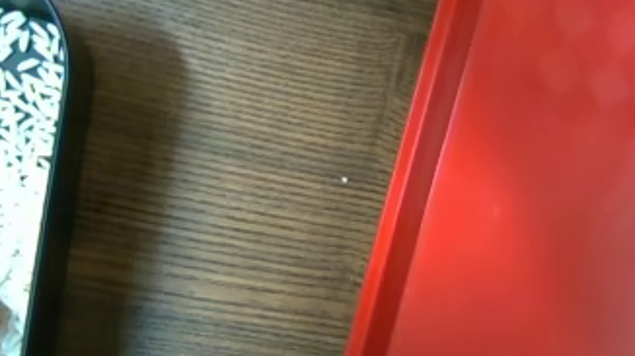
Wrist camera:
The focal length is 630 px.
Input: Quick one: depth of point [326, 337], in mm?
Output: 203 millimeters
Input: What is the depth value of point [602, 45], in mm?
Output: 193 millimeters
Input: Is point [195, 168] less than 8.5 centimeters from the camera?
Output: Nope
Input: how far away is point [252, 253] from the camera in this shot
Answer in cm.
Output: 20.1 centimeters
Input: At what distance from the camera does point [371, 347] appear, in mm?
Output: 198 millimeters
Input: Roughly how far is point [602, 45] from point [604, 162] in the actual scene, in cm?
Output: 3.8 centimeters
